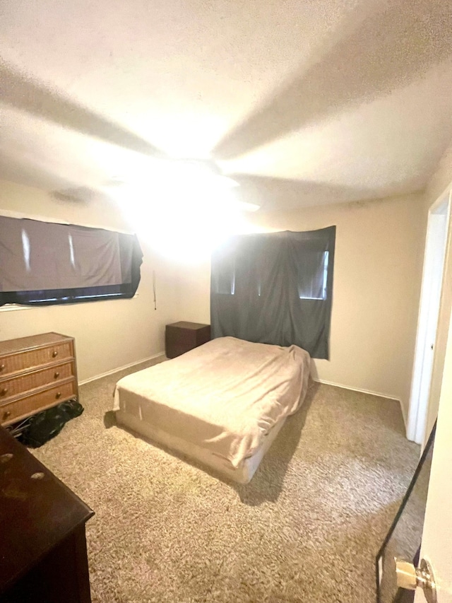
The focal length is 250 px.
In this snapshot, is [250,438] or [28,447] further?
[28,447]

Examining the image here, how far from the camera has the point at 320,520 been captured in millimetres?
1515

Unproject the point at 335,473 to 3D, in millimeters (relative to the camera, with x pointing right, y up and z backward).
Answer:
(807, -1269, -1875)

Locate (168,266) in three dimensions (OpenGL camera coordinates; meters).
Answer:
(-0.99, 0.61, -4.34)

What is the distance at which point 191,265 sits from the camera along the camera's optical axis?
432 cm

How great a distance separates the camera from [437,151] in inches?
68.8

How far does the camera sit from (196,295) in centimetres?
436

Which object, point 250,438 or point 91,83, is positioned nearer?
point 91,83

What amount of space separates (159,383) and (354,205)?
294 cm

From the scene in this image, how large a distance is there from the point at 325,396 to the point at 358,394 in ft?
1.37

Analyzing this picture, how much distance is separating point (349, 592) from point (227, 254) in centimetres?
346

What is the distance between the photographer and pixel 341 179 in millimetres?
2324

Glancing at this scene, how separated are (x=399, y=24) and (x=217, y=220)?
2837mm

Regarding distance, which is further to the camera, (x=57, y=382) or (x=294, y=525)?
(x=57, y=382)

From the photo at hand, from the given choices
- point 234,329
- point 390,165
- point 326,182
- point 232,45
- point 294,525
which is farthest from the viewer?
point 234,329

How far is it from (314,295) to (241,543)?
104 inches

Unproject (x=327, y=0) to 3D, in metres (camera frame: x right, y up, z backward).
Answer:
(0.31, 0.91, -0.77)

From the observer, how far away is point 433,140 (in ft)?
5.20

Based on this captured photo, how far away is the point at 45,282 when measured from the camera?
110 inches

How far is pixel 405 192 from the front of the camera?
2695mm

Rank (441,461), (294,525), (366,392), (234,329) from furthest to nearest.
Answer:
(234,329), (366,392), (294,525), (441,461)

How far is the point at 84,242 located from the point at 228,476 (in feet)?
9.62

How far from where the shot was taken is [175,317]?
4.58m
